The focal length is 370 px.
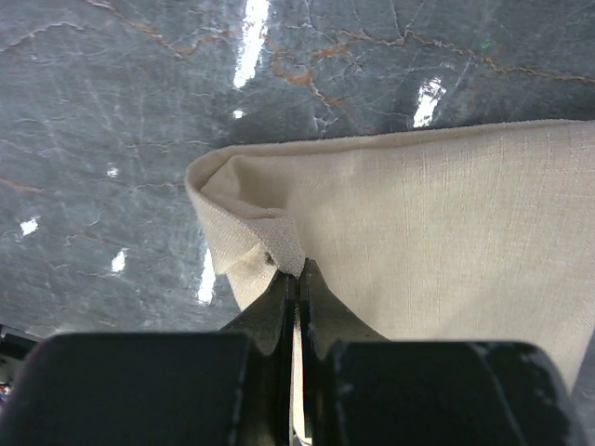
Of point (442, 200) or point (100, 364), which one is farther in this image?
point (442, 200)

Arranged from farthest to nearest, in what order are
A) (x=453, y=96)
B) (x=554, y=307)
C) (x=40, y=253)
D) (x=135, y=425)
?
(x=40, y=253) > (x=554, y=307) > (x=453, y=96) > (x=135, y=425)

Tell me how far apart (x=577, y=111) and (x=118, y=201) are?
0.218m

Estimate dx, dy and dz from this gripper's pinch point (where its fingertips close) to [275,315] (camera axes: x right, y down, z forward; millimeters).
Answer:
(-5, 4, -59)

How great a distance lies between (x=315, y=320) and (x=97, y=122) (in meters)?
0.152

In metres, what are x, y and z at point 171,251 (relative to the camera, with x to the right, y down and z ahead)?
(-0.079, 0.016, 0.220)

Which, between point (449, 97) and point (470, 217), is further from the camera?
point (470, 217)

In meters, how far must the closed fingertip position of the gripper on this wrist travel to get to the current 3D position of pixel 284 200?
0.037

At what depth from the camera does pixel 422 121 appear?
0.145m

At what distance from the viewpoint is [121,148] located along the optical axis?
18.1cm

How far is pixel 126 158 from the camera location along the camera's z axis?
0.184m

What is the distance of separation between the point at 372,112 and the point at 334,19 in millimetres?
37

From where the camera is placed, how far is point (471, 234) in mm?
164

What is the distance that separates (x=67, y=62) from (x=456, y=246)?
194 millimetres

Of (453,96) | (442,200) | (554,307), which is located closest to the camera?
(453,96)

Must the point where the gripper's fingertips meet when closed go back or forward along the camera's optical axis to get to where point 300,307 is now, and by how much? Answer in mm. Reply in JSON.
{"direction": "back", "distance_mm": 50}

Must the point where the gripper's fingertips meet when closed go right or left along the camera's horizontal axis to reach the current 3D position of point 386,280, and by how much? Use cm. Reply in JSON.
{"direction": "right", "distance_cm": 4.4}

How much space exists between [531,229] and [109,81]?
197mm

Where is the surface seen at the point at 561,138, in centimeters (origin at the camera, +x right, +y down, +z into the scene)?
(9.7, -3.2, 13.5)

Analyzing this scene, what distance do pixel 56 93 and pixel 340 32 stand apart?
13.5cm

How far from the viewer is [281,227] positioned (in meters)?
0.138

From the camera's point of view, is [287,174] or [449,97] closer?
[449,97]

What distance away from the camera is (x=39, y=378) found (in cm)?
3.1

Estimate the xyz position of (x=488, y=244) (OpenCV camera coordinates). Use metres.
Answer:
(0.085, 0.009, 0.165)

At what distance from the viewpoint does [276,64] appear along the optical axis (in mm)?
142

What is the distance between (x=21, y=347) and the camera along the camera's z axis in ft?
1.119

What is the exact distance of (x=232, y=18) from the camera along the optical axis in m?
0.135
